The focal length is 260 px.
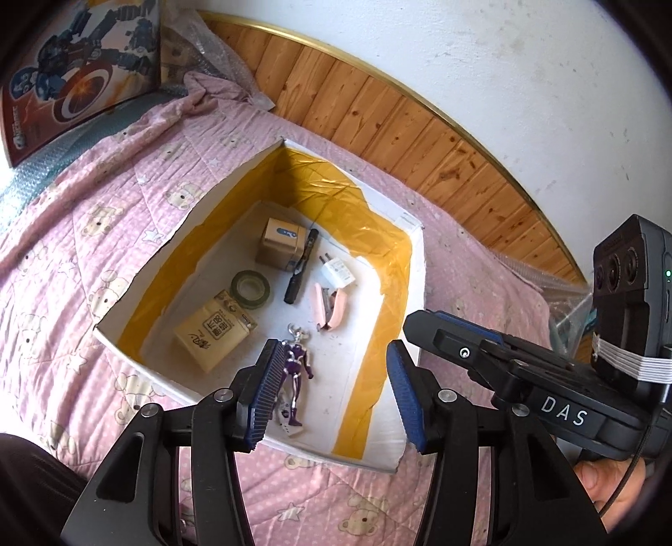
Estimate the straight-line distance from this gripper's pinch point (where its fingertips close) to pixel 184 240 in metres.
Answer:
0.163

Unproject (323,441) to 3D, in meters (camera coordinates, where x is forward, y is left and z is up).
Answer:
(0.244, 0.010, -0.179)

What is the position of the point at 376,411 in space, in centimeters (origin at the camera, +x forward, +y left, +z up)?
(21.2, -3.9, -12.1)

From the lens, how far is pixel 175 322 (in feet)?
0.762

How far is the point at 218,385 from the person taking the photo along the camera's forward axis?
228 millimetres

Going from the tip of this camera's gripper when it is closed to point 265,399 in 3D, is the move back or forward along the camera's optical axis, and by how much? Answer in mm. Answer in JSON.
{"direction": "back", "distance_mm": 47}

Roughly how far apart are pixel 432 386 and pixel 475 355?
0.116 feet

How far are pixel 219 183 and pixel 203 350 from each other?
15.6cm

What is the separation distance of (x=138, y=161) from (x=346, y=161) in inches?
18.12

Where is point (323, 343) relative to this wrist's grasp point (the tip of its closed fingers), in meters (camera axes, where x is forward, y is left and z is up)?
(0.181, 0.011, -0.045)

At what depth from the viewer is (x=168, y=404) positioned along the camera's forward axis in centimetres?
19.3

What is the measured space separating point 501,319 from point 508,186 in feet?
1.213

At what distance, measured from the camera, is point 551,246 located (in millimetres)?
648

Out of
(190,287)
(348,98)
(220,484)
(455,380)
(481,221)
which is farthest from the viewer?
(481,221)

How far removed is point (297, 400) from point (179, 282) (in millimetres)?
176

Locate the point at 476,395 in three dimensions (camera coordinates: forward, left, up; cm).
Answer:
(38.3, -25.9, -21.1)

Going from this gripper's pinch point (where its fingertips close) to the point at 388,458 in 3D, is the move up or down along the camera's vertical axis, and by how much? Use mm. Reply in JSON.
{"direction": "down", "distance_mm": 100}

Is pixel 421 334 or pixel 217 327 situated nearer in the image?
pixel 421 334

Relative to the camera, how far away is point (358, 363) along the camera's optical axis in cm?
31.8

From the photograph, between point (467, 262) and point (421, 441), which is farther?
point (467, 262)

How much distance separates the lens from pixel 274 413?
239 mm

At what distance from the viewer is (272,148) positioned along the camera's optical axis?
283mm

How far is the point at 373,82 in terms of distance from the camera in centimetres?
48.1

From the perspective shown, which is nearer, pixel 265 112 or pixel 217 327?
pixel 217 327

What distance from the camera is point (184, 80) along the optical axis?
43.6cm

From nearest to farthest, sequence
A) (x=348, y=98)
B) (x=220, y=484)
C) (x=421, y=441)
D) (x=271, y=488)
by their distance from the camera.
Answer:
(x=220, y=484) → (x=421, y=441) → (x=271, y=488) → (x=348, y=98)

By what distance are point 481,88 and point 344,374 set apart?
0.671 meters
